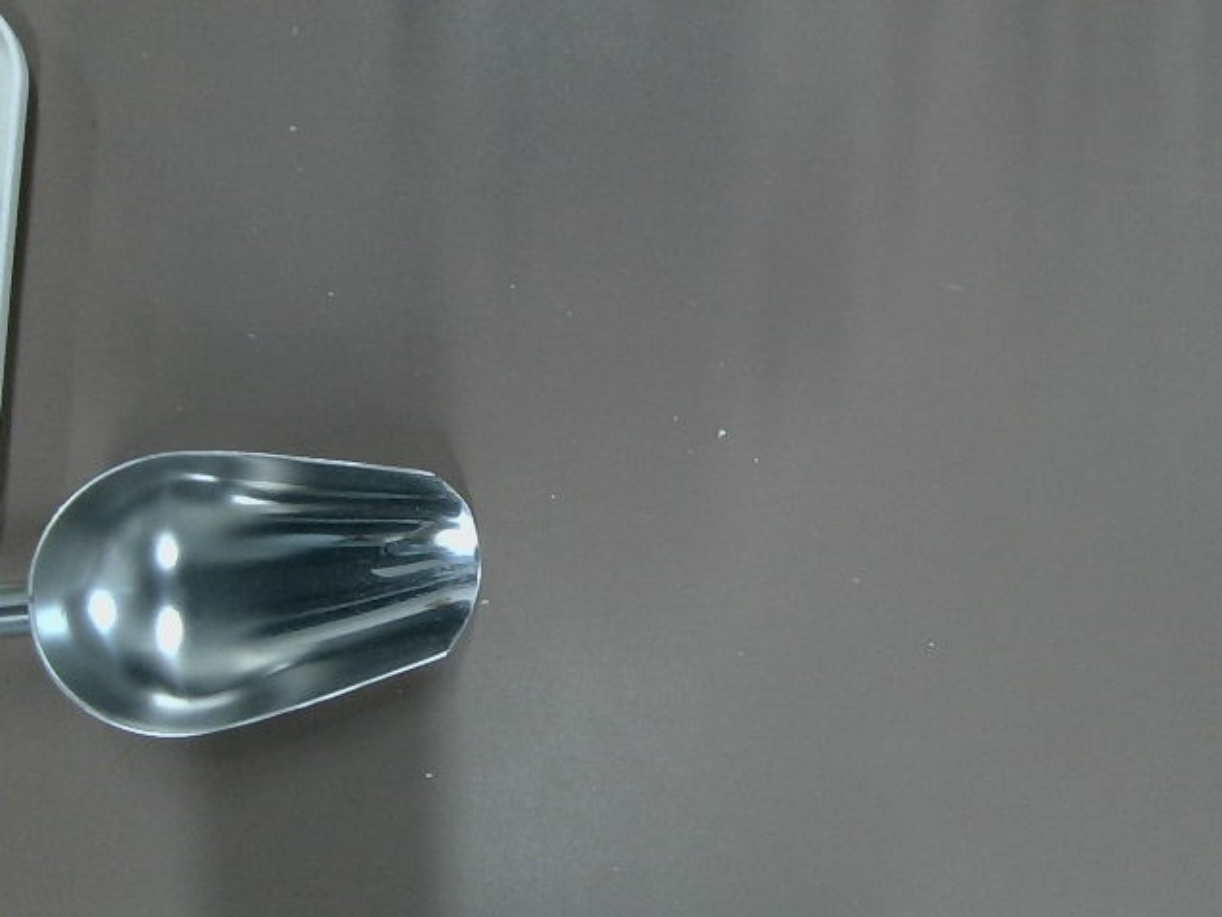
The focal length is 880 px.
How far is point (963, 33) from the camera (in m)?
0.351
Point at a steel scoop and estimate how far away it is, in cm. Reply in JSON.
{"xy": [249, 589], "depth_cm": 32.0}
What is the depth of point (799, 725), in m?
0.355
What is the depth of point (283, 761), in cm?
34.3
